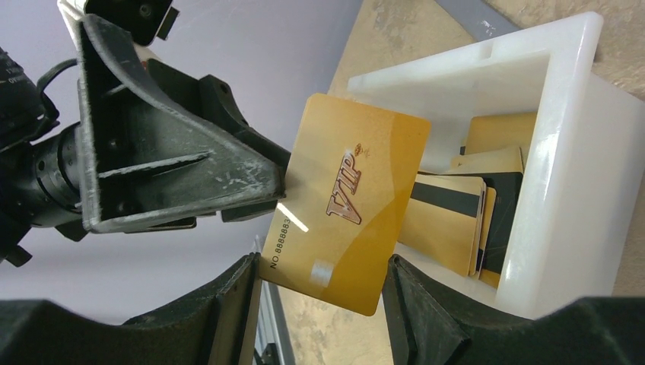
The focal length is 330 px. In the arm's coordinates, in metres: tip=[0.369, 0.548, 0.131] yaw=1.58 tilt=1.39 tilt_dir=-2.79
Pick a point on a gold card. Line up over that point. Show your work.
Gold card: pixel (354, 161)
Where the gripper would land: (324, 245)
Gap right in the picture ≈ 0.028 m
Gap up in the picture ≈ 0.030 m
Picture right, in the arm's axes = (cos(yaw), sin(yaw)) = (cos(1.58), sin(1.58)) = (-0.009, 1.000)
Picture up, in the arm's axes = (-sin(yaw), cos(yaw)) = (-1.000, -0.009)
Move = gap right × picture right + gap up × picture up = 0.028 × (-0.009, 1.000) + 0.030 × (-1.000, -0.009) = (-0.030, 0.028) m
New position = tip + move = (0.369, 0.548) + (-0.030, 0.028) = (0.339, 0.576) m
Distance to move = √((-0.030)² + 0.028²) = 0.041 m
Lined up to begin with (within 0.02 m)? 0.041 ≥ 0.02, so no
